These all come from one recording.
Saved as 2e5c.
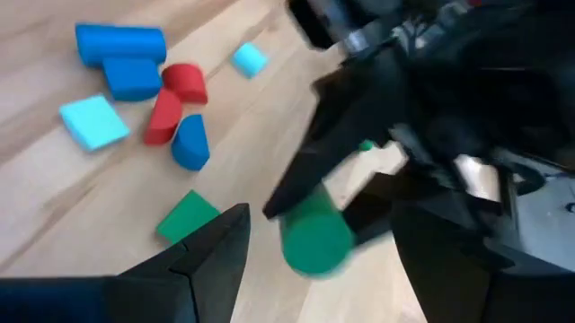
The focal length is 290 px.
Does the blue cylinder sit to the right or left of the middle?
left
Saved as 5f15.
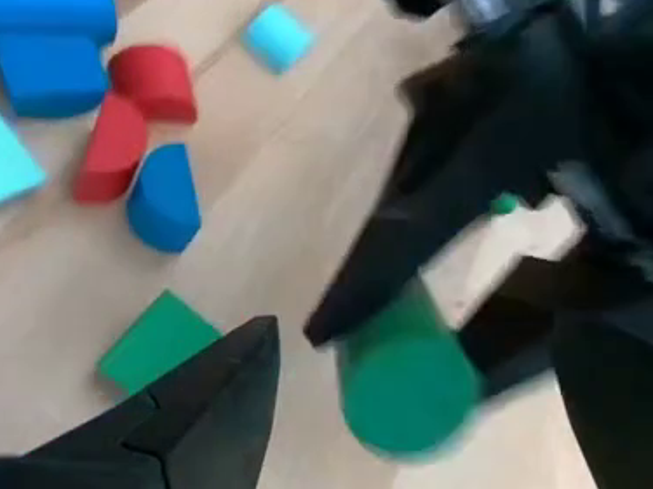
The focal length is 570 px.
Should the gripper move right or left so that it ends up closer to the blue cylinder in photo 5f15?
left
